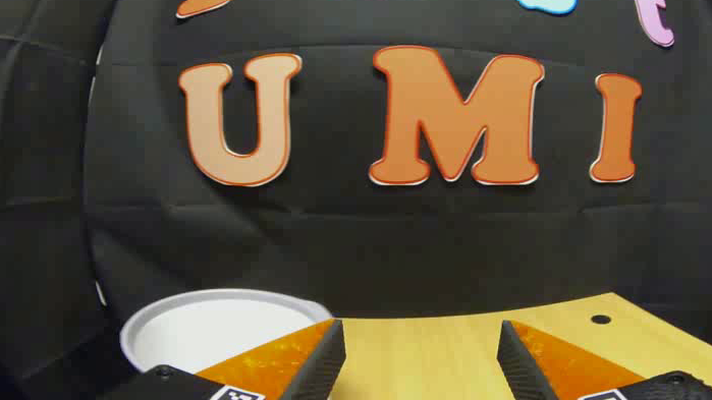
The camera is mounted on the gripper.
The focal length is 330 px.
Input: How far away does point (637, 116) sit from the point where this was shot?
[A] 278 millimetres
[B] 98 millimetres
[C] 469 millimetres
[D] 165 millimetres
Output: C
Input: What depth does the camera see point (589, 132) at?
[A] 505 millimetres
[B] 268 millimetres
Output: A
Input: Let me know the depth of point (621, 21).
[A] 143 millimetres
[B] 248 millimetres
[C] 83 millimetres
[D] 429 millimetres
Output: D
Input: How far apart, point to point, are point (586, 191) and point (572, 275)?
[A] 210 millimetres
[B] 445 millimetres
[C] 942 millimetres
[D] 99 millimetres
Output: A
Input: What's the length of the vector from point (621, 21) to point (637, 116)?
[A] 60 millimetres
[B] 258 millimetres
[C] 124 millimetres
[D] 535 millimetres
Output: B
